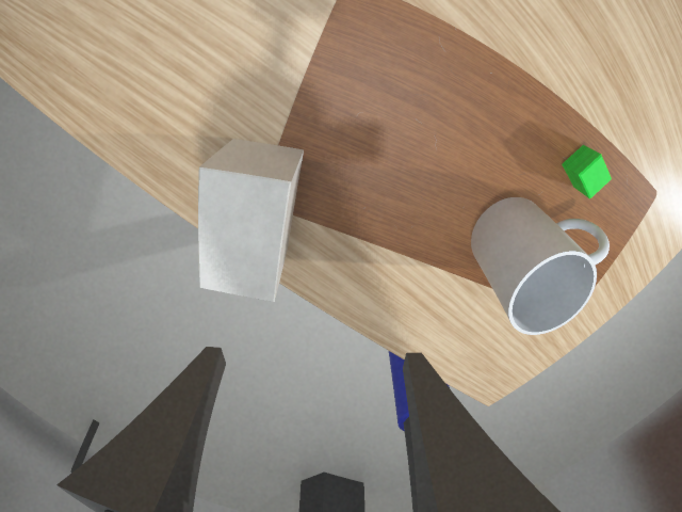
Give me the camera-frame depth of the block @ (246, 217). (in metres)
Looks like 0.214 m.
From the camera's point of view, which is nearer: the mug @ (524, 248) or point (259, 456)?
The mug @ (524, 248) is nearer.
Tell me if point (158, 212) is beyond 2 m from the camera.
no
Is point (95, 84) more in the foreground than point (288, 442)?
yes
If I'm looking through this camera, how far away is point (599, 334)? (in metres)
It's about 1.650 m away.
